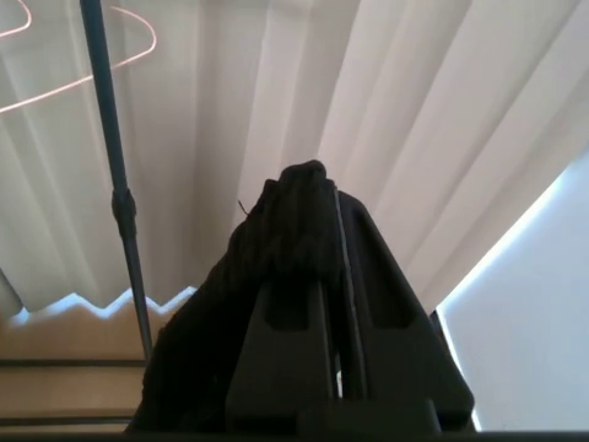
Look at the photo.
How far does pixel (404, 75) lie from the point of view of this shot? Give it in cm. About 77.1cm
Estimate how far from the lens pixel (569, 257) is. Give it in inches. About 38.4in
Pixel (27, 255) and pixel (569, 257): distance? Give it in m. About 1.422m
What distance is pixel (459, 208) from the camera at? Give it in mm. About 1088mm
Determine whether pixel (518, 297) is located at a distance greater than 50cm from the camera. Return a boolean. True
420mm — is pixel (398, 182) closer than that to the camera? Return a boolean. False
